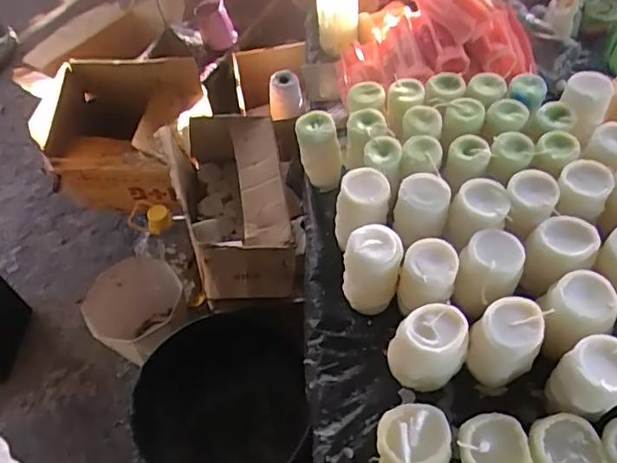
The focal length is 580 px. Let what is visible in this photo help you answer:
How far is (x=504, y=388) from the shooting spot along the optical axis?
65.8 centimetres

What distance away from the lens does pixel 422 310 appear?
1.959ft

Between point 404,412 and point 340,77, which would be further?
point 340,77

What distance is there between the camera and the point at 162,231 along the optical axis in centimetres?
132.0

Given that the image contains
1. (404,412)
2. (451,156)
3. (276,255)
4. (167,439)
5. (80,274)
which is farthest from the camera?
(80,274)

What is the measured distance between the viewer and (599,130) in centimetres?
75.0

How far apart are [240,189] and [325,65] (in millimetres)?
331

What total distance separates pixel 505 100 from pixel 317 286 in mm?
356

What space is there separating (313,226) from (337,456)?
0.995ft

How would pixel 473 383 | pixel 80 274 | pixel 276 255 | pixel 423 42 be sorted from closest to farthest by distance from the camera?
pixel 473 383, pixel 423 42, pixel 276 255, pixel 80 274

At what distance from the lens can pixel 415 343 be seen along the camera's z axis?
0.580 m

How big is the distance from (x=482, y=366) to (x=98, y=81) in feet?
3.833

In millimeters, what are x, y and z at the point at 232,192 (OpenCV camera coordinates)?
(-168, -85, 1282)

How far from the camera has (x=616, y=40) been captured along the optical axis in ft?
3.157

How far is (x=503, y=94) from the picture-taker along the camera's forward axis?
80.3cm

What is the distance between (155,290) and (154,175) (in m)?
0.264

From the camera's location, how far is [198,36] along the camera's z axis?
1.605 meters

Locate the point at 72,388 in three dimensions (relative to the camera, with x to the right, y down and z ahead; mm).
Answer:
(-555, 367, 1362)

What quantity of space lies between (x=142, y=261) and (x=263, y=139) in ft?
1.262

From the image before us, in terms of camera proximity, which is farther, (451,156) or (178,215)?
(178,215)

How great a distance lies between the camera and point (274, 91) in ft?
5.132

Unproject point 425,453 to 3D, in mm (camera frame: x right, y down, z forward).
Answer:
(110, 209, 546)
